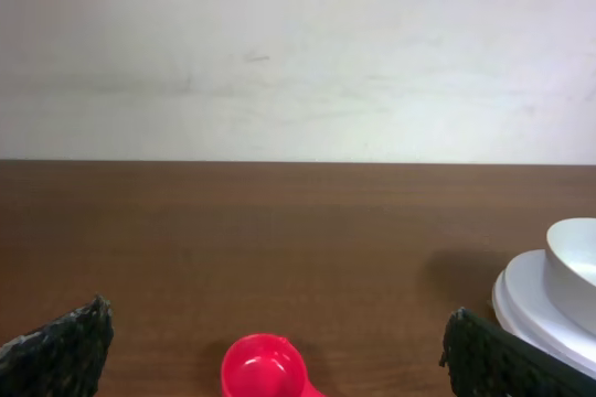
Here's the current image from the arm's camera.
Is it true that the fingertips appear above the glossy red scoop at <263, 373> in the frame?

yes

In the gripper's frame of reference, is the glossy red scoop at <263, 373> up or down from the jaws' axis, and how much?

0.160 m down

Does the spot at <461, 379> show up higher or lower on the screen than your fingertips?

lower

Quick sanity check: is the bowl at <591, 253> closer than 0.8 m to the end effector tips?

yes

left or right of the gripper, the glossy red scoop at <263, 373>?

left

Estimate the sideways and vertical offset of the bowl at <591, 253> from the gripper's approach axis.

0.274 m right, then 0.110 m down

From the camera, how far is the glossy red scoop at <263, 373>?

approx. 0.264 m

